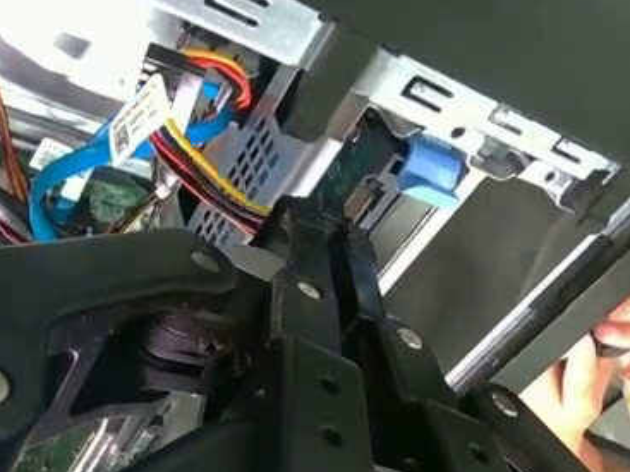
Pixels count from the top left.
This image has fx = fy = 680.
Please compare point (364, 471) and point (383, 344) and say which is nearer to the camera.
Answer: Point (364, 471).
How far back from the lens is point (43, 270)?
Answer: 87mm.
I'd like the distance from the camera to point (158, 90).
Answer: 167mm.
Compare the depth of point (570, 443) and point (225, 96). Which is farther?
Answer: Point (570, 443).
Point (313, 93) — depth?
Answer: 141mm.
distance from point (364, 471) to point (313, 93)?
Answer: 85mm.
